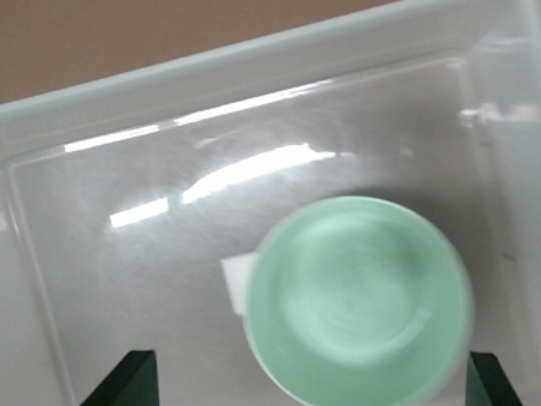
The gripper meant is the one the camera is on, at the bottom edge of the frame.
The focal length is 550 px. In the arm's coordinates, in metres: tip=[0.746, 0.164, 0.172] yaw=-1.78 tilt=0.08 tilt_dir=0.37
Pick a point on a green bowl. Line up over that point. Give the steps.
Green bowl: at (358, 306)
Spot straight below the gripper: (344, 275)
Gap right in the picture ≈ 0.008 m
Gap up in the picture ≈ -0.021 m
Picture right, in the arm's axes = (cos(yaw), sin(yaw)) = (cos(-1.78), sin(-1.78)) = (-0.208, -0.978)
Picture up, in the arm's axes = (-sin(yaw), cos(yaw)) = (0.978, -0.208)
Move = gap right × picture right + gap up × picture up = 0.008 × (-0.208, -0.978) + (-0.021) × (0.978, -0.208) = (-0.022, -0.003) m
Goal = tip + move = (0.746, 0.164) + (-0.022, -0.003) = (0.724, 0.161) m
Distance to move = √((-0.022)² + (-0.003)²) = 0.022 m
Already lined up (within 0.02 m)? 0.022 ≥ 0.02, so no
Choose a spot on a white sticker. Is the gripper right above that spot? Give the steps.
White sticker: at (234, 282)
Spot straight below the gripper: (344, 275)
Gap right in the picture ≈ -0.069 m
Gap up in the picture ≈ -0.004 m
Picture right, in the arm's axes = (cos(yaw), sin(yaw)) = (cos(-1.78), sin(-1.78)) = (-0.208, -0.978)
Picture up, in the arm's axes = (-sin(yaw), cos(yaw)) = (0.978, -0.208)
Move = gap right × picture right + gap up × picture up = -0.069 × (-0.208, -0.978) + (-0.004) × (0.978, -0.208) = (0.010, 0.068) m
Goal = tip + move = (0.746, 0.164) + (0.010, 0.068) = (0.756, 0.232) m
Distance to move = √(0.010² + 0.068²) = 0.069 m
Lined up (within 0.02 m)? 0.069 ≥ 0.02, so no
